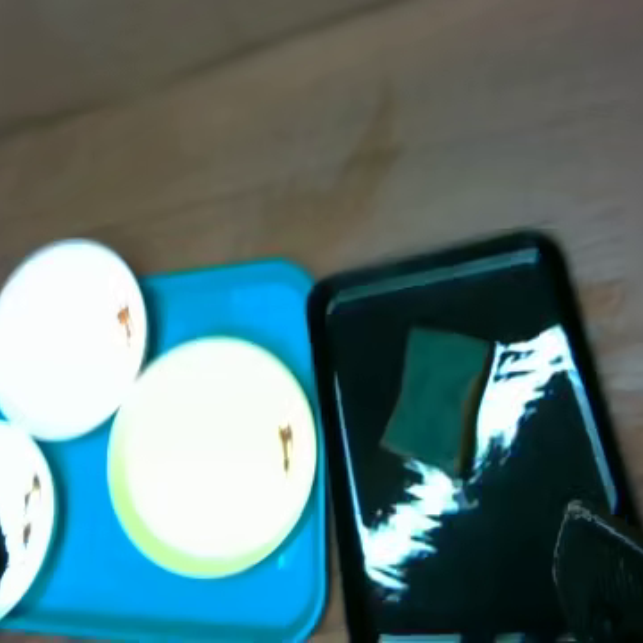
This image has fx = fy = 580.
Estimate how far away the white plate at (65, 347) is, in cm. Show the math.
True span ~ 19.0 cm
Opposite edges: (12, 421), (118, 256)
Apparent span = sqrt((118 - 12)**2 + (421 - 256)**2) = 196 px
Distance from the camera = focal length * true span / apparent span = 580 * 19.0 / 196 = 56.2 cm
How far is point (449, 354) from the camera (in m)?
0.431
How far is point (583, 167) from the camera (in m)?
0.438
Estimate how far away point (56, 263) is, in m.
0.575
